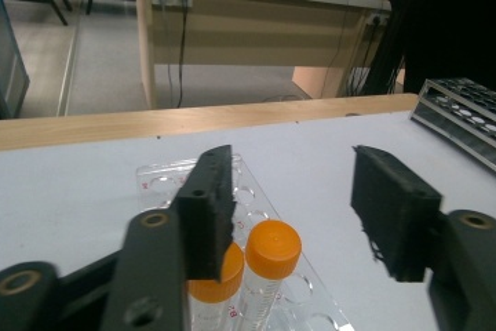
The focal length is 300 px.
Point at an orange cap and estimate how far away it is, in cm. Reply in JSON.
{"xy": [274, 243], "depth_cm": 11.2}
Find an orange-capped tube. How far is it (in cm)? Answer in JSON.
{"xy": [211, 293], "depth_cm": 9.4}
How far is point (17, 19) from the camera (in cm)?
254.9
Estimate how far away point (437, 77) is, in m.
1.28
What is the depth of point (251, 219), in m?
0.19
